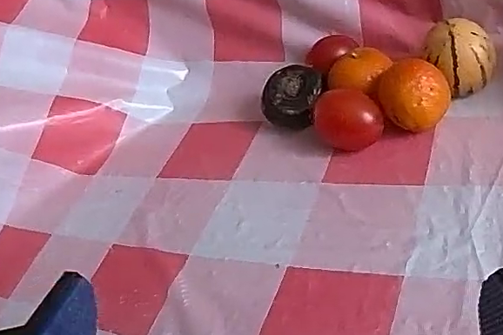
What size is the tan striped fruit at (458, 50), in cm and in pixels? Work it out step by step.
True size ≈ 4.5 cm
Edge pixels: (438, 23), (486, 85)
Size in pixels = sqrt((486 - 438)^2 + (85 - 23)^2) = 78 px
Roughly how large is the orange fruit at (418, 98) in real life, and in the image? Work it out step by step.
True size ≈ 3.9 cm
Edge pixels: (388, 68), (440, 119)
Size in pixels = sqrt((440 - 388)^2 + (119 - 68)^2) = 73 px
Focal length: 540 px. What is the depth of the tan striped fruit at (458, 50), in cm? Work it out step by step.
Distance = focal length * true size / size in pixels = 540 * 4.5 / 78 = 31.2 cm
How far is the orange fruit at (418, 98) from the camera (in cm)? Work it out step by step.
Distance = focal length * true size / size in pixels = 540 * 3.9 / 73 = 28.8 cm
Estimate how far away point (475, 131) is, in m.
0.28
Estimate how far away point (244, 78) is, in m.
0.39
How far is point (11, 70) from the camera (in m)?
0.36
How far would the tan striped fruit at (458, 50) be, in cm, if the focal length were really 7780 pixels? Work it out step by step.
Distance = focal length * true size / size in pixels = 7780 * 4.5 / 78 = 448.8 cm
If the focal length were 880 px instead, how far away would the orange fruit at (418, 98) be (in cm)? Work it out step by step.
Distance = focal length * true size / size in pixels = 880 * 3.9 / 73 = 47.0 cm
